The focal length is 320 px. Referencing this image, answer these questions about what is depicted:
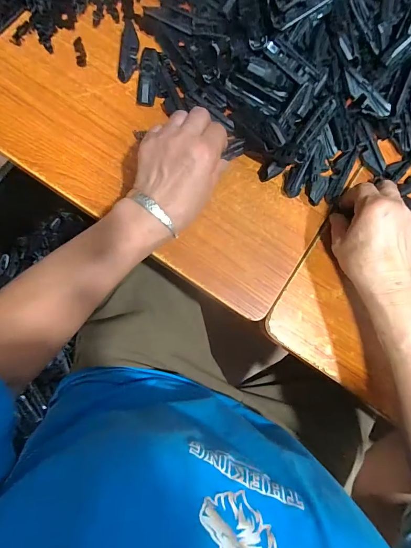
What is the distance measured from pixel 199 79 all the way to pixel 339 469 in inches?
21.52

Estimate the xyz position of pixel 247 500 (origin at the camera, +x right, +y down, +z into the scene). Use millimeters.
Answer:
(29, 159, 227)

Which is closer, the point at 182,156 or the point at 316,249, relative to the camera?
the point at 182,156

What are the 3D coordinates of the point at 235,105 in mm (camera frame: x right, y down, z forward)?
(37, -205, 391)

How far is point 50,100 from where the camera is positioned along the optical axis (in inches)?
15.47

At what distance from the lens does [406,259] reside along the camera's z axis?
306 mm

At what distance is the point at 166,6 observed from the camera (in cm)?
41.0

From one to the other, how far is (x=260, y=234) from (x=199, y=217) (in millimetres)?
76

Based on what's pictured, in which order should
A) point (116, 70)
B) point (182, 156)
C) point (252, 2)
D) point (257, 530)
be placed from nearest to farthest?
point (257, 530) → point (182, 156) → point (252, 2) → point (116, 70)

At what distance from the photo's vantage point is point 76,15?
16.10 inches

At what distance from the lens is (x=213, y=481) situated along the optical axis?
0.742 ft

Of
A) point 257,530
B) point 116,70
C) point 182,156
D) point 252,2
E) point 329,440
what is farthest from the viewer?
point 329,440

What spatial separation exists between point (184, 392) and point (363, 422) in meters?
0.269

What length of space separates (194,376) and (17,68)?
0.458 metres

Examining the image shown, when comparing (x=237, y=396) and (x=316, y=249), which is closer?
(x=316, y=249)

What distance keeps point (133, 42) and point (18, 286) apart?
33.0 centimetres

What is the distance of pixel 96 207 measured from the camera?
37.3 cm

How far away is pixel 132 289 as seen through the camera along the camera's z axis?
48.2 centimetres

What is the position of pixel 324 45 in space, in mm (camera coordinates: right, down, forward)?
(142, -273, 386)

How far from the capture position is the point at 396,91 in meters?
0.397

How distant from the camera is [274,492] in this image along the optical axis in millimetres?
239

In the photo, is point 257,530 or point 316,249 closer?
point 257,530

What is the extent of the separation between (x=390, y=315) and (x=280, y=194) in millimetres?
188
